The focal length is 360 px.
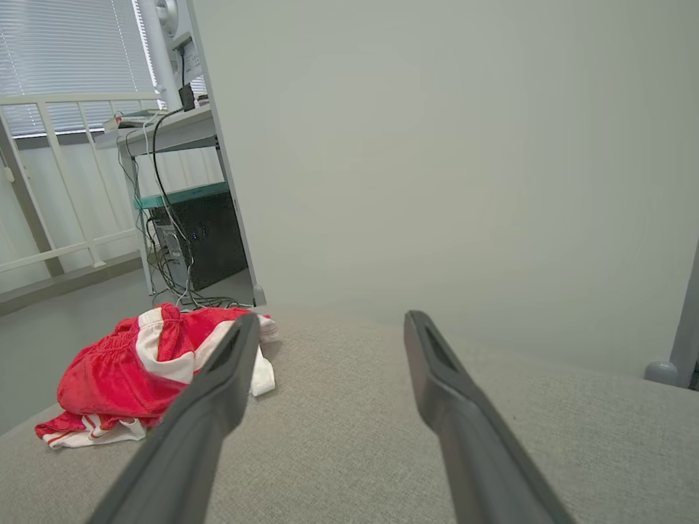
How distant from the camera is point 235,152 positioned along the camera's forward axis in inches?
37.52

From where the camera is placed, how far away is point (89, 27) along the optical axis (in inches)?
73.05

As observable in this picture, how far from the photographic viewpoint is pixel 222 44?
2.774ft

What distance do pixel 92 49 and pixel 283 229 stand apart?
1938 mm

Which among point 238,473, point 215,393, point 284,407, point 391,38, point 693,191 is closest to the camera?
point 215,393

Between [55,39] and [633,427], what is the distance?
2673 millimetres

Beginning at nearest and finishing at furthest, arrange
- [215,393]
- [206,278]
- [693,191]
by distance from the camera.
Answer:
[215,393] → [693,191] → [206,278]

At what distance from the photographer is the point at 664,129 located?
1.517ft

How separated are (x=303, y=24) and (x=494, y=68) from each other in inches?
15.36

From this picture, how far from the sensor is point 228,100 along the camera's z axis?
90.3 cm

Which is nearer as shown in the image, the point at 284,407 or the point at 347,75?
the point at 284,407

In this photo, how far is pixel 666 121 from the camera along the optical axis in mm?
459

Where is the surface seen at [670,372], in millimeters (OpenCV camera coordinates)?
(469, 161, 542)

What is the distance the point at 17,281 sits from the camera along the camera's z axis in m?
1.89

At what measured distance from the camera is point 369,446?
0.28m

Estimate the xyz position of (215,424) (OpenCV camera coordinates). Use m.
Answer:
(-0.029, 0.035, 0.077)

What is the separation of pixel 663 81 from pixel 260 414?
60.2cm

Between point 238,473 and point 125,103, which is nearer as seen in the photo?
point 238,473

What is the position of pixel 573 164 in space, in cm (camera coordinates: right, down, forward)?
(31.9, -14.0, 53.2)

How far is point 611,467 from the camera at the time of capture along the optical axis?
251 millimetres

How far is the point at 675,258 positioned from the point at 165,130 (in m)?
1.28

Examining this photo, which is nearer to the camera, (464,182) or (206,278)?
(464,182)

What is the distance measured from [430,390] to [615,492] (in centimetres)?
24.0
